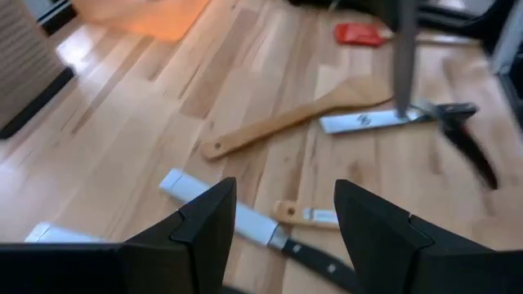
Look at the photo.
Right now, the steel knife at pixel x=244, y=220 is 0.169 meters from the gripper tips.
